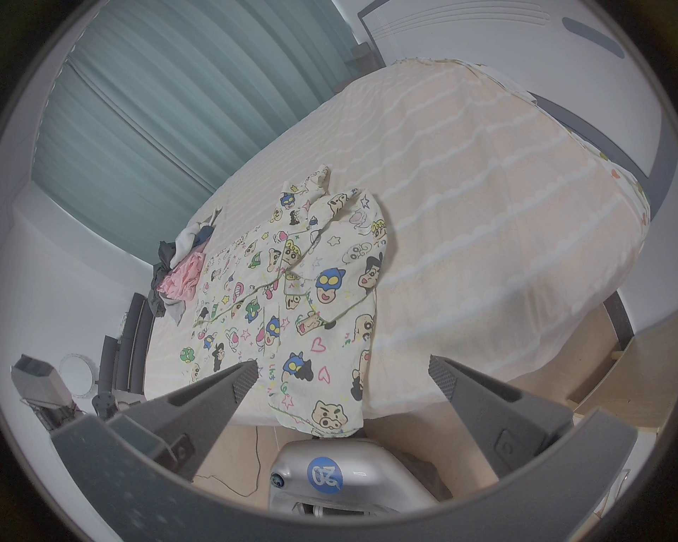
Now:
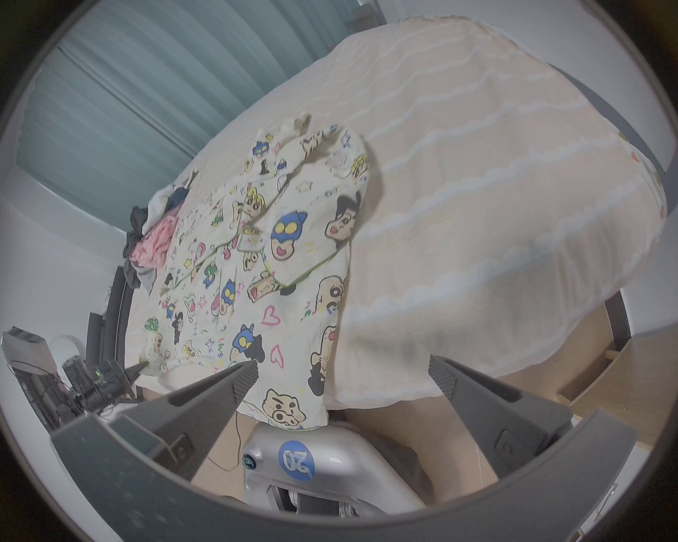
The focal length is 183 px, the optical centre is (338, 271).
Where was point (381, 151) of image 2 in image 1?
[393, 211]
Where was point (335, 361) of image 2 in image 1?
[369, 375]
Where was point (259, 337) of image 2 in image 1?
[308, 361]
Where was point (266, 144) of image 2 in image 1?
[292, 195]
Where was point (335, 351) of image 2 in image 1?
[369, 367]
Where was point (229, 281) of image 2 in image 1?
[273, 317]
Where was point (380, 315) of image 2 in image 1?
[400, 340]
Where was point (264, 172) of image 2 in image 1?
[294, 222]
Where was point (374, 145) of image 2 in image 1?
[387, 205]
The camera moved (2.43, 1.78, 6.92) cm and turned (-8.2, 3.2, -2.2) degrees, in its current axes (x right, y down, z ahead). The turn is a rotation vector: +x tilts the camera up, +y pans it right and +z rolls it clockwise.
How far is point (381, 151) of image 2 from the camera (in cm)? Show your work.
Match in image 1: (393, 211)
Lens distortion: too large to triangulate
Estimated depth ≈ 20.5 cm
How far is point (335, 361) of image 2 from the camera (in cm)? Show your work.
Match in image 1: (369, 375)
Lens distortion: too large to triangulate
Estimated depth ≈ 15.2 cm
